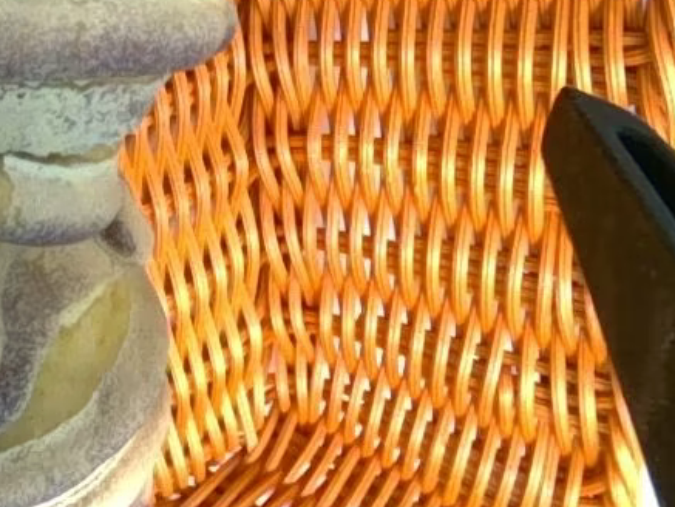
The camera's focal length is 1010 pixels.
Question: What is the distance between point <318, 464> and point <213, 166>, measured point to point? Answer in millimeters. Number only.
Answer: 81

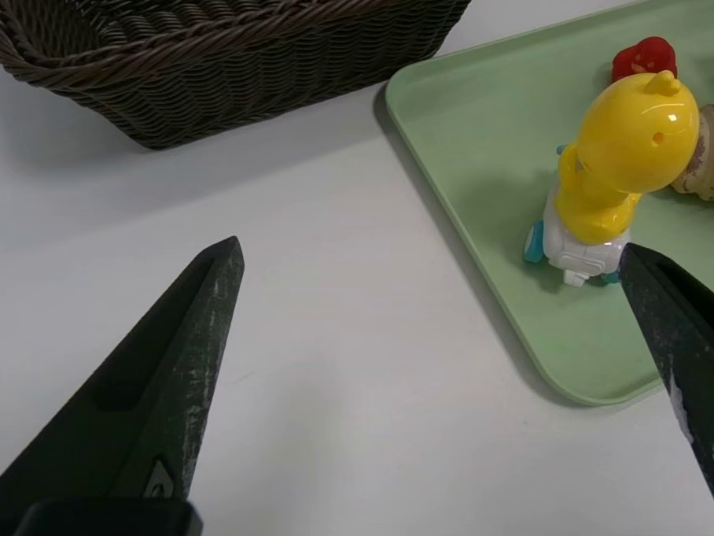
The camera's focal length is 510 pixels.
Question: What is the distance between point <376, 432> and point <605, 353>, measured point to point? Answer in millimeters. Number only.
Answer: 134

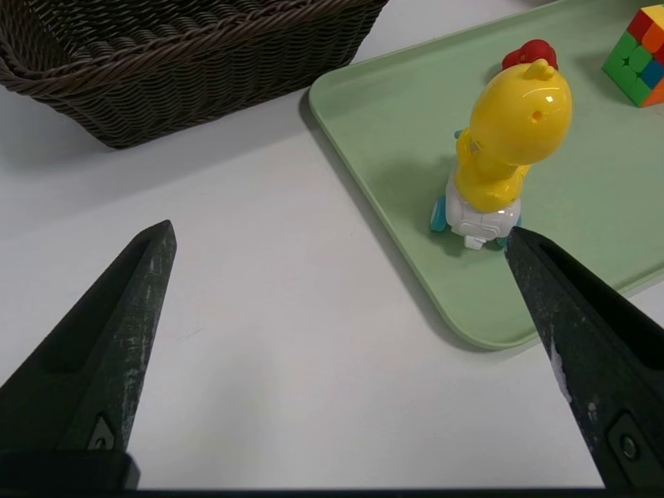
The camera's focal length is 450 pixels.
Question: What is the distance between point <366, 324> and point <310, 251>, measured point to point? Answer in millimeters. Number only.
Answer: 64

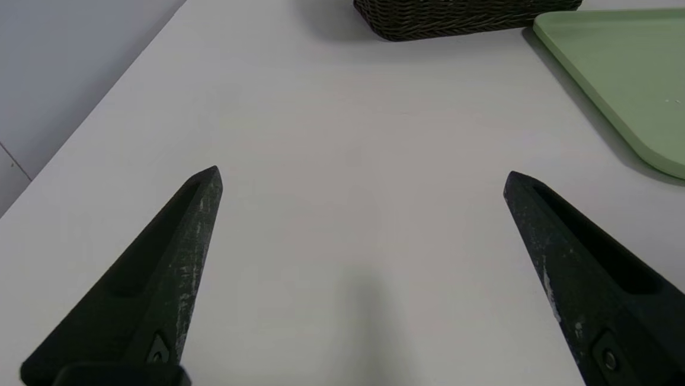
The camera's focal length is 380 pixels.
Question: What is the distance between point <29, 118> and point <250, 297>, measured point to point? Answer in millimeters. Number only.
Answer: 239

